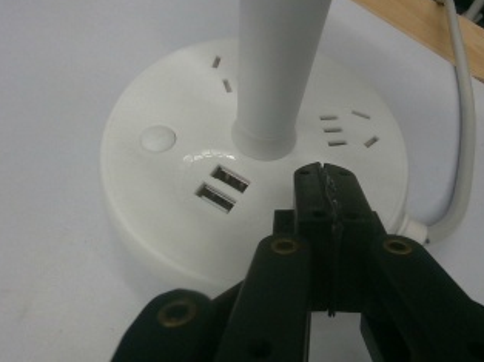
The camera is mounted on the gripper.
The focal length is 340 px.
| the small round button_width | 1.2 cm |
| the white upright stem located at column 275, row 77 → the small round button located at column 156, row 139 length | 5.3 cm |
